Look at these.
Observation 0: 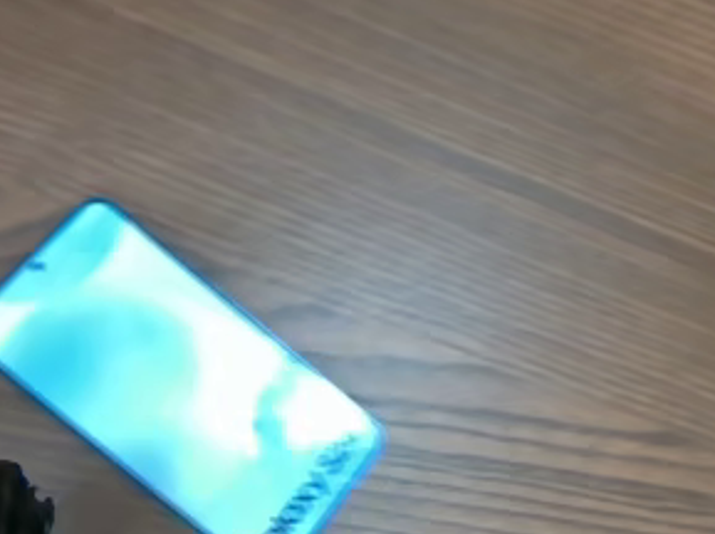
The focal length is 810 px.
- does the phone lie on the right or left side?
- Left.
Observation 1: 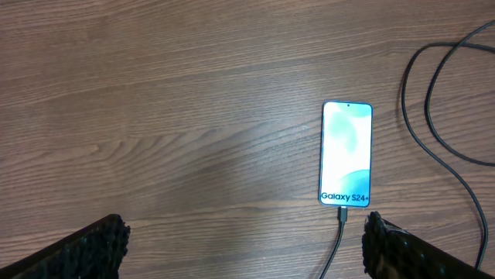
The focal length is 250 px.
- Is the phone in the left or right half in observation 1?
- Right.
